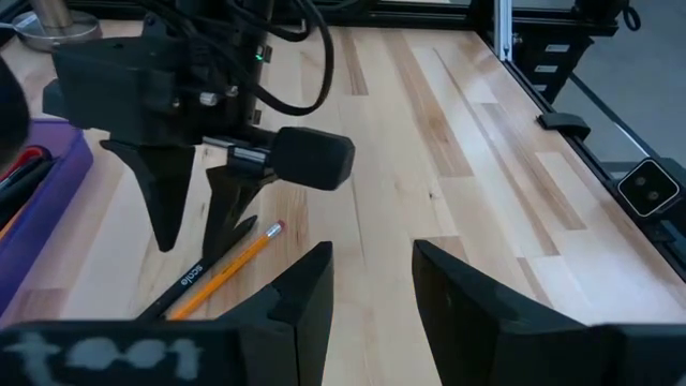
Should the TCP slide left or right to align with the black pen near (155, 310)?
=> left
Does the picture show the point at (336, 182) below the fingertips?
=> no
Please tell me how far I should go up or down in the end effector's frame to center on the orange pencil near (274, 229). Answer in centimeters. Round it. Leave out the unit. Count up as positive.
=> -7
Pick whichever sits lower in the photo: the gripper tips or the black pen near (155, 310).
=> the black pen near (155, 310)
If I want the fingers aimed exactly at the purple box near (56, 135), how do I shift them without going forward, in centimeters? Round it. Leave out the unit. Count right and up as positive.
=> [-28, +0]
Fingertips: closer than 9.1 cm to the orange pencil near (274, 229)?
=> no
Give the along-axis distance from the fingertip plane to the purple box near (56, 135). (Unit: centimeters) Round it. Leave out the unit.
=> 22
